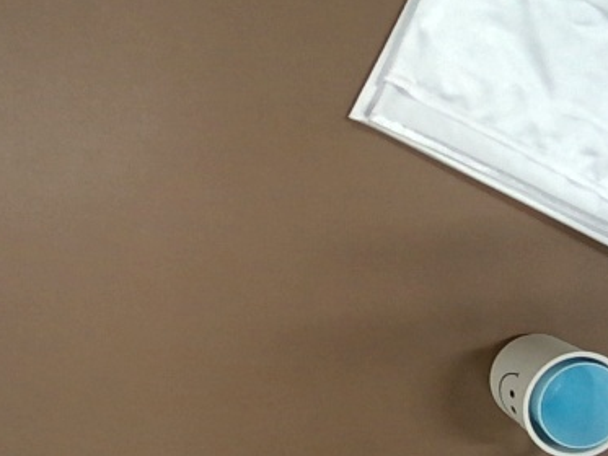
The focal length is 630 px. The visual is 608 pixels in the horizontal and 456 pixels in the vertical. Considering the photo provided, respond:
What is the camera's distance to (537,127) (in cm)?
61.5

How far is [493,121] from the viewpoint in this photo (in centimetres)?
61.0

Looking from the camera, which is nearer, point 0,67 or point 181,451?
point 0,67

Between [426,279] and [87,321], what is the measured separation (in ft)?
1.072

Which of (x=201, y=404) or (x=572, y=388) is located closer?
(x=572, y=388)

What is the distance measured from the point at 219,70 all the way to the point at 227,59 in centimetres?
1.3

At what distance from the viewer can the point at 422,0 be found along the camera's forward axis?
595 millimetres

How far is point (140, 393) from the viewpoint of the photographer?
0.593 metres

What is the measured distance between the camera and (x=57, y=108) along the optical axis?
56.8cm

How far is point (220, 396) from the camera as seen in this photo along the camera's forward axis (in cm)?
60.2

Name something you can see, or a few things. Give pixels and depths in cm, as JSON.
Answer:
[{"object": "mug", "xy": [517, 375], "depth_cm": 57.7}, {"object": "blue cup", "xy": [579, 406], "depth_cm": 55.1}]

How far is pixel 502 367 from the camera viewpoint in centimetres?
60.7

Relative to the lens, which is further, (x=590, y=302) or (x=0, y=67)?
(x=590, y=302)

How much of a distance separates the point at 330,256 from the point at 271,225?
0.063 m

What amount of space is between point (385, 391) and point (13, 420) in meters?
0.363

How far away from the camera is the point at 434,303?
24.40 inches

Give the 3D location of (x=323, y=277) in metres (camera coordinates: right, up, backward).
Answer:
(0.017, -0.048, -0.606)

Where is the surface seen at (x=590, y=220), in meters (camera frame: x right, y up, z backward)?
(0.271, 0.006, -0.626)
